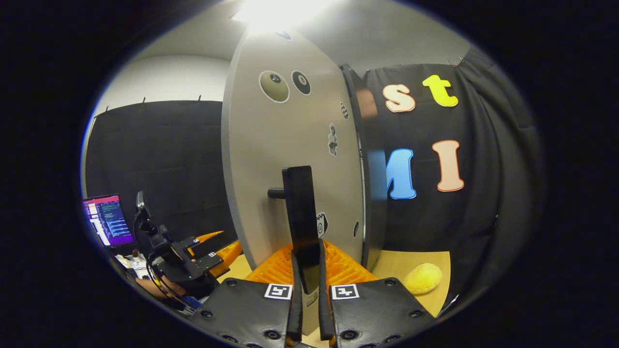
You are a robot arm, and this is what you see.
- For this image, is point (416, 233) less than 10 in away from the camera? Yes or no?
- No
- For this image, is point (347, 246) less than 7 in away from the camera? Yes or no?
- No
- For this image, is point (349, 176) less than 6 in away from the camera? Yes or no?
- No
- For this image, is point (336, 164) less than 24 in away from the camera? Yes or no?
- Yes
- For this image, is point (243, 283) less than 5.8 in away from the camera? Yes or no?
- Yes
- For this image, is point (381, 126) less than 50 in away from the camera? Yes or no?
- Yes
